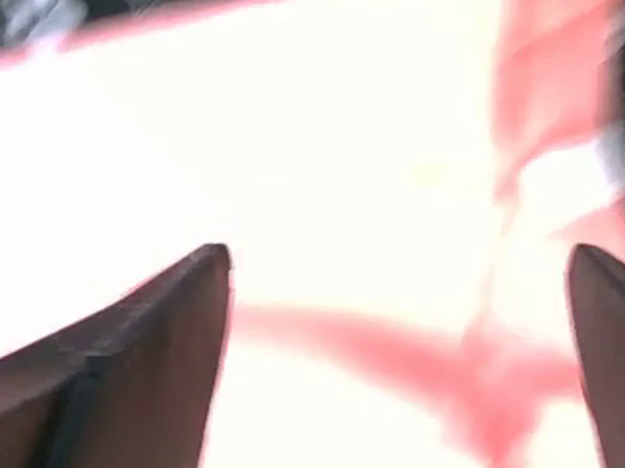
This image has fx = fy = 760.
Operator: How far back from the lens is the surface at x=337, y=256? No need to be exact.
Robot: Approximately 31 cm.
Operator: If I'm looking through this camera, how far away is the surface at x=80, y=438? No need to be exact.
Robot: Roughly 9 cm.
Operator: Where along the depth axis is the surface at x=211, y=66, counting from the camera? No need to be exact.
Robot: It's roughly 30 cm from the lens.
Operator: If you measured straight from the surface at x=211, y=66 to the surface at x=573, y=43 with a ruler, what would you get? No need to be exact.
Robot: Roughly 14 cm in a straight line.
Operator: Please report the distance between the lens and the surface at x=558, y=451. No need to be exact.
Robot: Roughly 30 cm.
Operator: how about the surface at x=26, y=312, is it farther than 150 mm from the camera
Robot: Yes.
